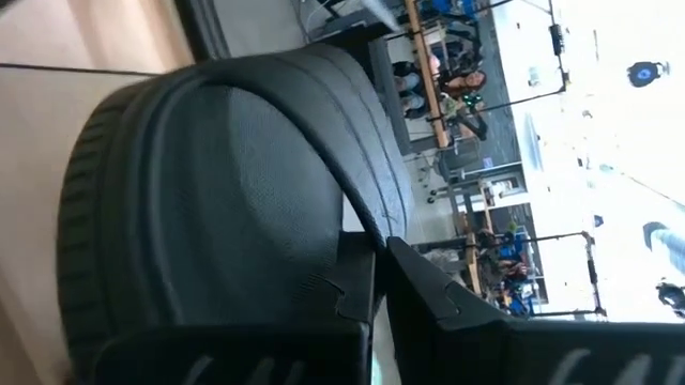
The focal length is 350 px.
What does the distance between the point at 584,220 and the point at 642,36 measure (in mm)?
1826

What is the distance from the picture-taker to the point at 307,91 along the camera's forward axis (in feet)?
0.334

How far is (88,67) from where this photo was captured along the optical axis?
0.728 ft

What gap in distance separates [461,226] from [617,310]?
1.852m

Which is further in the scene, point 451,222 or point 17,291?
point 451,222

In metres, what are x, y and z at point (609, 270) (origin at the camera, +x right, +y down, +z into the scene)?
(2.791, 0.819, 3.648)

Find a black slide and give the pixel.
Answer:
(214, 203)

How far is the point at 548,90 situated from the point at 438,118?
1.406m

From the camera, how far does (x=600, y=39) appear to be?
10.826 ft

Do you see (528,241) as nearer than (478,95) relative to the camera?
No

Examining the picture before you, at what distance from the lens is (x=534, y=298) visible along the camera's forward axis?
380.8 cm

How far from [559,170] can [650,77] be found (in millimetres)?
1140

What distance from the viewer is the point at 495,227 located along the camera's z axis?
12.693ft

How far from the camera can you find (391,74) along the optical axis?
2832 mm

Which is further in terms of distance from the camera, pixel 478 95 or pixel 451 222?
pixel 451 222

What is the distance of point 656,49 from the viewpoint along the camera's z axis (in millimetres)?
3206

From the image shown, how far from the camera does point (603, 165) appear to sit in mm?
3489

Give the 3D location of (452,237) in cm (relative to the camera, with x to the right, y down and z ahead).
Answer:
(119.1, 50.9, 393.5)
